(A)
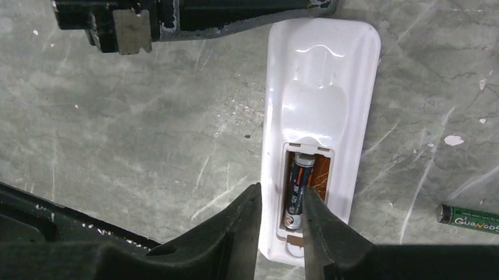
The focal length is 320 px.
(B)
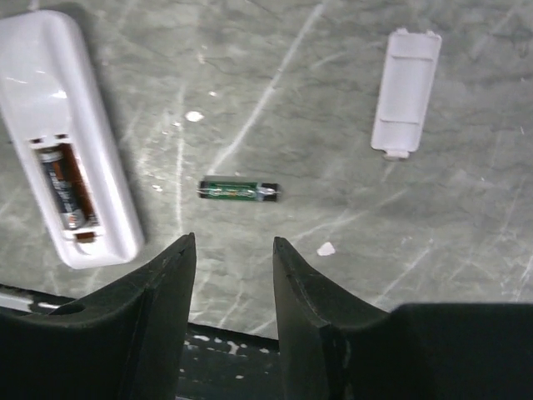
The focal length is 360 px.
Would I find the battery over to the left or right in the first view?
Right.
